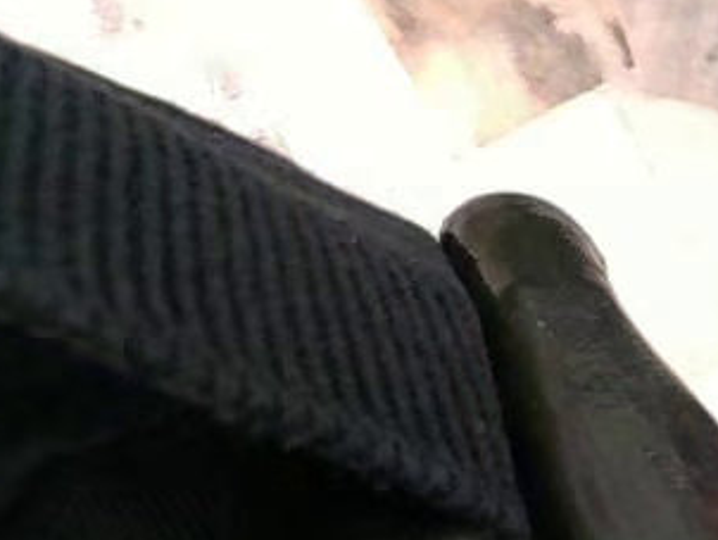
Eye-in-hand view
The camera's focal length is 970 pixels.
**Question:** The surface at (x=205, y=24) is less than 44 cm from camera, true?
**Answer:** No.

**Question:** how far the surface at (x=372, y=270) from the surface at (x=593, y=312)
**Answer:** About 16 mm.

